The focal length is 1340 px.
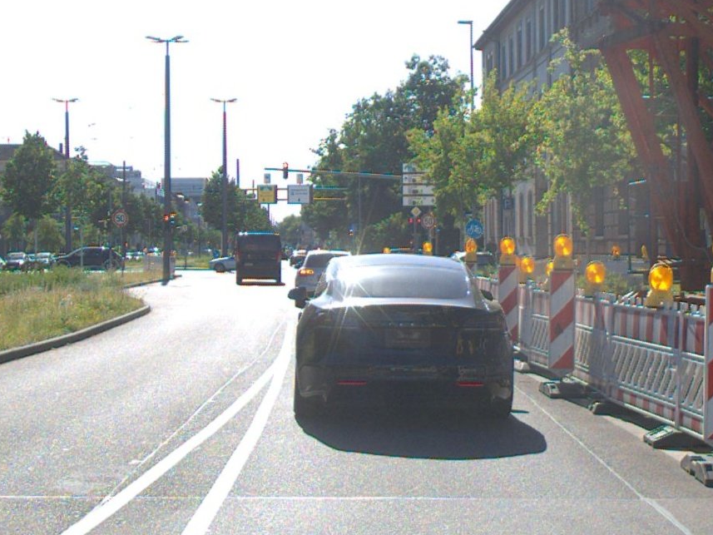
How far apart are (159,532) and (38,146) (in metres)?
44.1

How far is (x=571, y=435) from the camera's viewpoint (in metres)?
11.2

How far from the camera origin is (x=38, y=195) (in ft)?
163

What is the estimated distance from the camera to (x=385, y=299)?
1129 cm

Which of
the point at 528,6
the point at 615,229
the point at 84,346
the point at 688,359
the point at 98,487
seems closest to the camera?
the point at 98,487

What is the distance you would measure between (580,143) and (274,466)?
21.4 meters

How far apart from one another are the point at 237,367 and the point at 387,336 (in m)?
6.43

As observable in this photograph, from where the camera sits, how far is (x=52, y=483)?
8773 millimetres

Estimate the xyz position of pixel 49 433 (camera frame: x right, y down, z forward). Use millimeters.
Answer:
(-2461, 1272, 10919)

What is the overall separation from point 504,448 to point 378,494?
7.16 feet

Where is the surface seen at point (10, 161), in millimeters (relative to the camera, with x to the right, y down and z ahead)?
(-12642, -3686, 49520)

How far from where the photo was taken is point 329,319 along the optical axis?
1137 centimetres

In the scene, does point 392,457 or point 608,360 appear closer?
point 392,457

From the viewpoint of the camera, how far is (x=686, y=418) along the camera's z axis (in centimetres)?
1072

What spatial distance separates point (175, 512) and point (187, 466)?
5.29 feet

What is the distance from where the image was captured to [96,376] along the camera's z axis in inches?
619

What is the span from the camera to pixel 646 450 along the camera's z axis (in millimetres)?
10305

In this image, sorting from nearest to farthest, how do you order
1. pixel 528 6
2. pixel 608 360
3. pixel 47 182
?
pixel 608 360
pixel 47 182
pixel 528 6

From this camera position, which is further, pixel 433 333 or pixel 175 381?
pixel 175 381

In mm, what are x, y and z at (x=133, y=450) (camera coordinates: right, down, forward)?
(-1656, 1294, 10092)

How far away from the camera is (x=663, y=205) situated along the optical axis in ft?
51.8

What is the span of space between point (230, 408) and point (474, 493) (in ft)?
15.1

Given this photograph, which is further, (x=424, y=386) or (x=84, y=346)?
(x=84, y=346)
